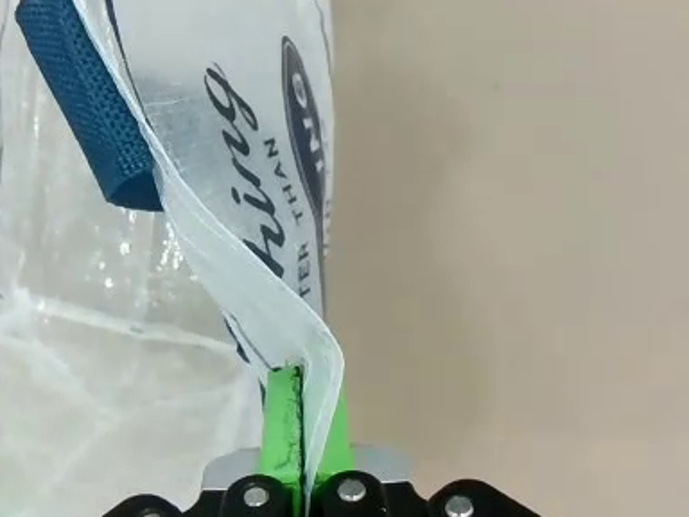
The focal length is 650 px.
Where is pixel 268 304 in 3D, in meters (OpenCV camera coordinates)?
(-0.015, 0.009, 0.127)

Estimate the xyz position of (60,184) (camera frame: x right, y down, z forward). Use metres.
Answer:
(-0.153, -0.039, 0.326)

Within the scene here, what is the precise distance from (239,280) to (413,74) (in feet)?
0.927

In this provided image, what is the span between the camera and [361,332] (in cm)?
40.7

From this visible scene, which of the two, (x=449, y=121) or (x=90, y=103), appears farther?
(x=449, y=121)

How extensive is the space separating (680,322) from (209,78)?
377mm

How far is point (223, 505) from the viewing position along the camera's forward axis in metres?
0.096

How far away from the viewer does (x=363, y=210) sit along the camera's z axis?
39.3 centimetres

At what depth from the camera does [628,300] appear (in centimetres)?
39.6

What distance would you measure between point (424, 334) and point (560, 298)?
0.295 feet

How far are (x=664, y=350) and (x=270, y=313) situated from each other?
0.361 m

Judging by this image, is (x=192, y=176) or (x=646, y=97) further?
(x=646, y=97)

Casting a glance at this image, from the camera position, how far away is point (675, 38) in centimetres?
36.3

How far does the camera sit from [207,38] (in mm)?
131

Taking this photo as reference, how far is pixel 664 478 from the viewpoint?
1.366 ft

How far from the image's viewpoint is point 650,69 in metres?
0.368

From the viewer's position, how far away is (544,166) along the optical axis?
0.383 meters

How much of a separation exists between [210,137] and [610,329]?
34.5cm

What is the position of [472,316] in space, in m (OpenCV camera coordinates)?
(0.081, 0.037, 0.403)

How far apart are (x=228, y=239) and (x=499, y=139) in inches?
11.60

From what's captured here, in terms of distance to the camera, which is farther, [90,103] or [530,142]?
[530,142]
